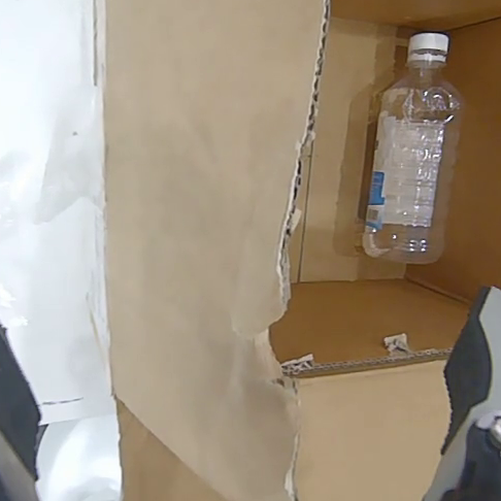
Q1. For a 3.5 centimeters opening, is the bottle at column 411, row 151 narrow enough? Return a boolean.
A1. false

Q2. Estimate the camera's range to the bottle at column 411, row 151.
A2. ~39.1 centimeters

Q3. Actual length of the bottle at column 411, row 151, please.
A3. ~18.8 centimeters

